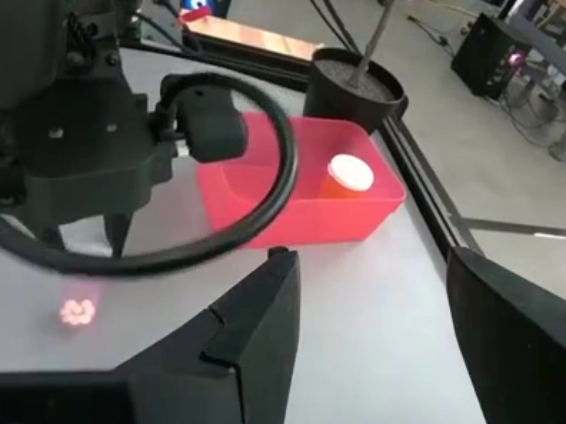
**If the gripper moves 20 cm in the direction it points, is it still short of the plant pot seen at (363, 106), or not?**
yes

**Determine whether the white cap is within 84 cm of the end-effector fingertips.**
yes

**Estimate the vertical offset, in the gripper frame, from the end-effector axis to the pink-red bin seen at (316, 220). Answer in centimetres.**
down: 11.3

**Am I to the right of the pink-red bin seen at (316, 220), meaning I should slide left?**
yes

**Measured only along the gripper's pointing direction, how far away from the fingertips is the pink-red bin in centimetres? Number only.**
28.3

